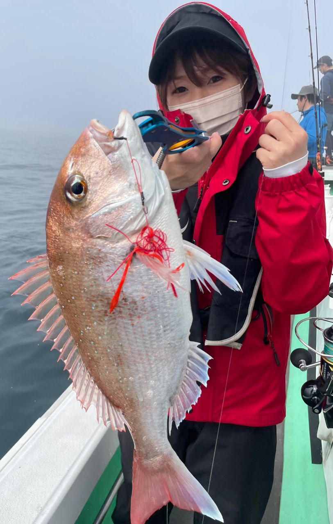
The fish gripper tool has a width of 7.5 centimeters.
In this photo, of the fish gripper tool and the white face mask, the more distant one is the white face mask.
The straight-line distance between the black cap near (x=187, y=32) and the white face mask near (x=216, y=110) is 16.8 centimeters.
